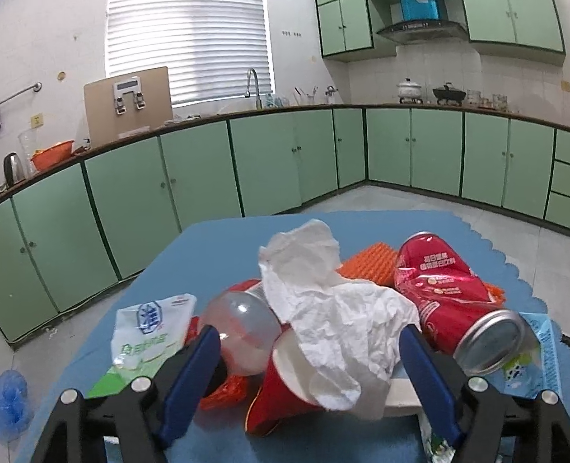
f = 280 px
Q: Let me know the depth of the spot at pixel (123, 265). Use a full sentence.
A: The camera sees the spot at pixel (123, 265) at a depth of 52.3 inches.
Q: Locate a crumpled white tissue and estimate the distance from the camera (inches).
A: (335, 319), 5.2 inches
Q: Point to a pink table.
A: I can't tell, because I don't see any pink table.
